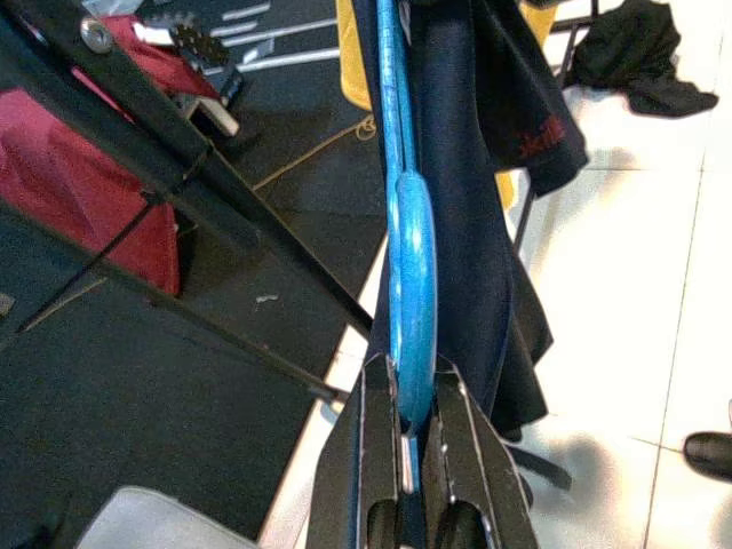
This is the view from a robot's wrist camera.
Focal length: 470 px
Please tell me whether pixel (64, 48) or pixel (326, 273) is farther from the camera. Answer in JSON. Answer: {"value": "pixel (326, 273)"}
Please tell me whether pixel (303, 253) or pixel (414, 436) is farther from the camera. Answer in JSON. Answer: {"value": "pixel (303, 253)"}
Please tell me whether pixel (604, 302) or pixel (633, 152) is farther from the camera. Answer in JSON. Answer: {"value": "pixel (633, 152)"}
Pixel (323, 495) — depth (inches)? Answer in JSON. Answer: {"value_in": 2.7}
